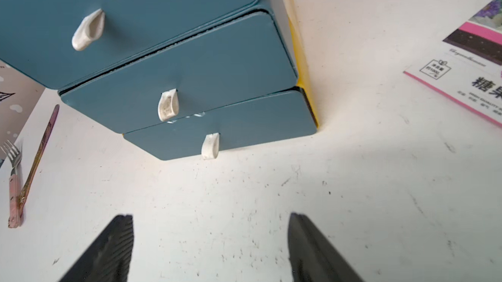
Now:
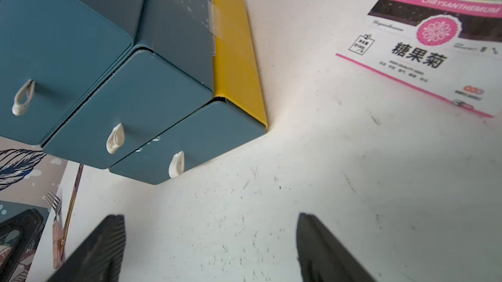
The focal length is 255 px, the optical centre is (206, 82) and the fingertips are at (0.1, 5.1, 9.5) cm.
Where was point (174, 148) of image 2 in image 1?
[212, 128]
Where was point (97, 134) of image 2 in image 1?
[143, 95]
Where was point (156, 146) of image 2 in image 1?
[193, 122]
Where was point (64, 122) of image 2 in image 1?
[107, 71]
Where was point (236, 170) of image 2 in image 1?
[273, 165]
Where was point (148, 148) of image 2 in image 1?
[183, 122]
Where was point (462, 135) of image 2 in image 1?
out of view
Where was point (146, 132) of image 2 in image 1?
[199, 105]
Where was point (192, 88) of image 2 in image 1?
[285, 70]
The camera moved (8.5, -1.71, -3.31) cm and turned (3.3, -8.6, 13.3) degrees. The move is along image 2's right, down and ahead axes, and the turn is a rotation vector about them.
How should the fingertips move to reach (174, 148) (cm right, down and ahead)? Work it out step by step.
Same point in image 1: (212, 128)
Lens distortion: small
Corrected for the turn = (212, 128) rotated by (-3.3, 8.6, -13.3) degrees = (263, 137)
Disparity in x = 263 - 174 = 89 px
Pixels from centre = 263 - 206 = 57 px
Depth = (focal length * move right - pixels from centre * move ahead) / disparity = (255 * 8.5 - 57 * (-3.31)) / 89 = (2167.5 - (-188.67)) / 89 = 2356.17 / 89 = 26.5 cm
Right of the camera ~ -3.3 cm
Down from the camera ~ 6.4 cm
From the fingertips = (right, down, depth) - fingertips = (-3.3, 6.4, 26.5) - (0.1, 5.1, 9.5) = (-3.4, 1.3, 17.0) cm
Between the fingers? no
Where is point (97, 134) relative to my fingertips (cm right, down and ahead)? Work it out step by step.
Same point in image 1: (143, 95)
Lens distortion: small
Corrected for the turn = (143, 95) rotated by (-3.3, 8.6, -13.3) degrees = (188, 119)
Disparity in x = 188 - 97 = 91 px
Pixels from centre = 188 - 206 = -18 px
Depth = (focal length * move right - pixels from centre * move ahead) / disparity = (255 * 8.5 - (-18) * (-3.31)) / 91 = (2167.5 - 59.58) / 91 = 2107.92 / 91 = 23.2 cm
Right of the camera ~ -9.9 cm
Down from the camera ~ 4.4 cm
From the fingertips = (right, down, depth) - fingertips = (-9.9, 4.4, 23.2) - (0.1, 5.1, 9.5) = (-10.0, -0.7, 13.7) cm
Between the fingers? no
